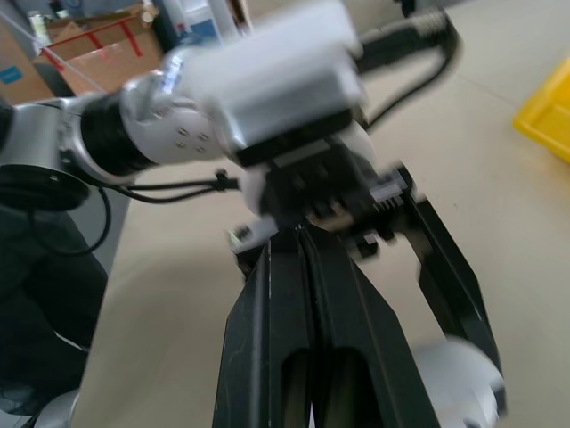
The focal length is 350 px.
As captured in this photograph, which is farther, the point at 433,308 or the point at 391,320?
the point at 433,308

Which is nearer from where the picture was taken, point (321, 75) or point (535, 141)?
point (321, 75)

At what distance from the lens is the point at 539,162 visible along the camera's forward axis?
263 millimetres

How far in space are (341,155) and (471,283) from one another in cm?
6.0

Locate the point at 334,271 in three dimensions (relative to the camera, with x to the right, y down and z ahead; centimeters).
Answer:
(1.1, 1.1, 7.1)

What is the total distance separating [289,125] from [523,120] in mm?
254

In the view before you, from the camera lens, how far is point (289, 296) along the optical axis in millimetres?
65

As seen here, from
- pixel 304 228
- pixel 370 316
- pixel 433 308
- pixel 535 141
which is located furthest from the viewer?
pixel 535 141

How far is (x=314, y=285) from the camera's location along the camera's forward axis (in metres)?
0.068

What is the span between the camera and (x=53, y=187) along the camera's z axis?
0.830 ft

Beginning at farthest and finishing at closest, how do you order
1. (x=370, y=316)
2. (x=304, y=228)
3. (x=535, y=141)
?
(x=535, y=141) > (x=304, y=228) > (x=370, y=316)

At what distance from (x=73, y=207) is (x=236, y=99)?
242mm

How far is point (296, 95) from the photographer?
10.0cm

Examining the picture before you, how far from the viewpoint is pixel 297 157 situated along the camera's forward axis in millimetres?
124

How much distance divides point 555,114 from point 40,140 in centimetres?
37.6

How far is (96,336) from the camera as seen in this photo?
0.273 m

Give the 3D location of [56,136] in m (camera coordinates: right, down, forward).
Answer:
(-0.157, -0.054, 0.245)

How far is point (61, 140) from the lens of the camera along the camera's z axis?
0.801ft

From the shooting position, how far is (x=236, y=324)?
6.3 centimetres

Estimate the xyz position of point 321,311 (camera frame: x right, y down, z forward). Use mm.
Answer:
(7, 18, 64)

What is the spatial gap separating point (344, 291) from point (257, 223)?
2.61 inches

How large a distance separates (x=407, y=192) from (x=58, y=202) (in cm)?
25.9
